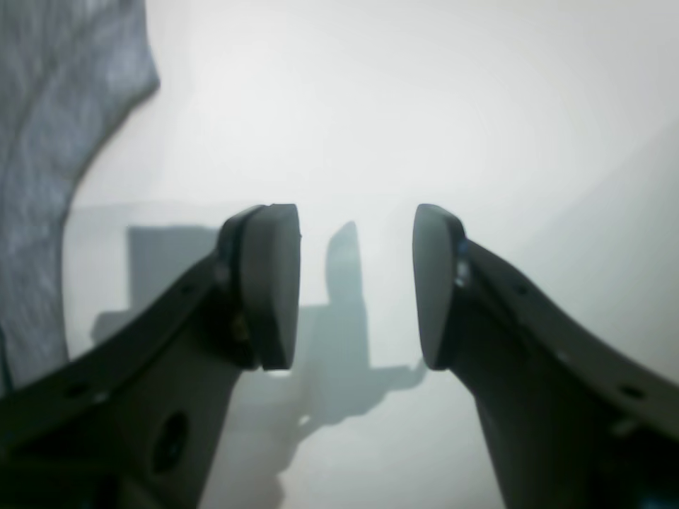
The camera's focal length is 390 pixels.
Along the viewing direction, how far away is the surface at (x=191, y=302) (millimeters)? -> Around 77 mm.
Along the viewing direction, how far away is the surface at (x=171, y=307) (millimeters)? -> Around 76 mm.
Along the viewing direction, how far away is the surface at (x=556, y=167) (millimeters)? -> Around 192 mm.
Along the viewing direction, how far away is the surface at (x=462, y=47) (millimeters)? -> Around 162 mm.
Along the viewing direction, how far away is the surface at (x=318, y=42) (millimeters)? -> Around 147 mm.
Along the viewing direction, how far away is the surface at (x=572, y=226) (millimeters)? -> Around 204 mm.
